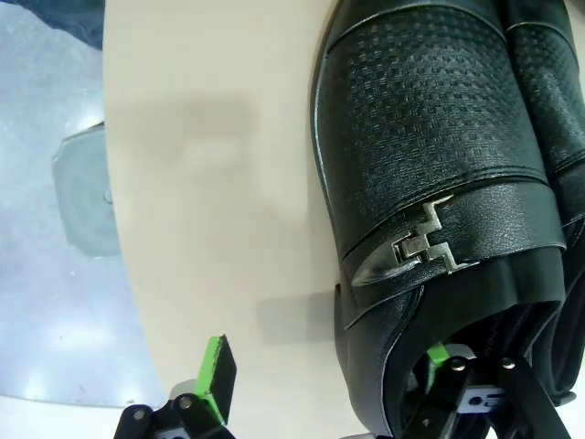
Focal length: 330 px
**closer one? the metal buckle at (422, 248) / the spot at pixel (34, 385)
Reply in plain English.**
In this photo, of the metal buckle at (422, 248) and the spot at pixel (34, 385), the one closer to the camera is the metal buckle at (422, 248).

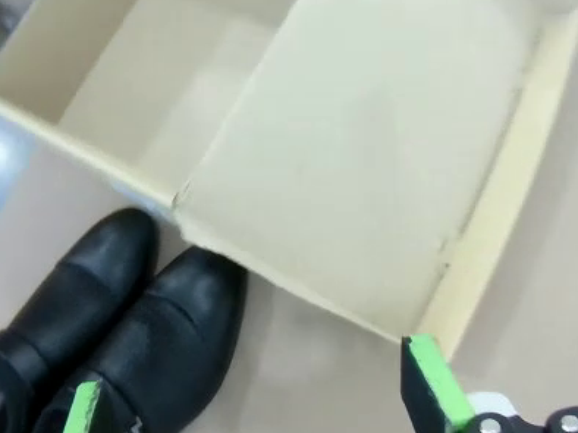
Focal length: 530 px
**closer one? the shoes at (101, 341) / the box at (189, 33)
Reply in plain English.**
In this photo, of the shoes at (101, 341) and the box at (189, 33), the one closer to the camera is the shoes.

